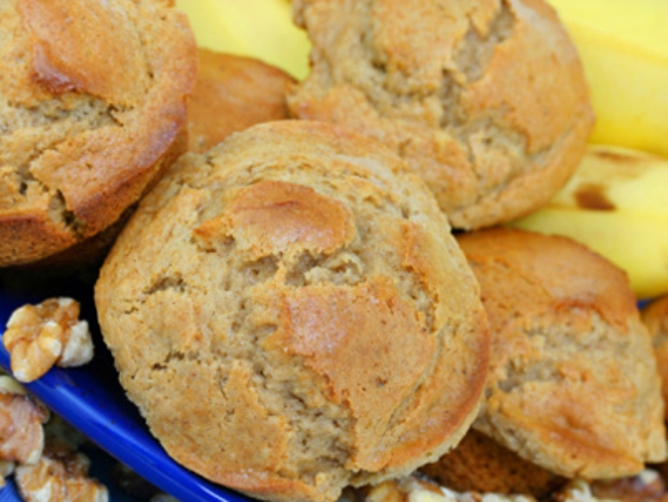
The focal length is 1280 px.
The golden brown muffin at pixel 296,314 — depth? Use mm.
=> 234 mm.
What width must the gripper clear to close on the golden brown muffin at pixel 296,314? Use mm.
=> 70 mm.
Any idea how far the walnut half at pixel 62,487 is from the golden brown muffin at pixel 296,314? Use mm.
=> 64 mm.
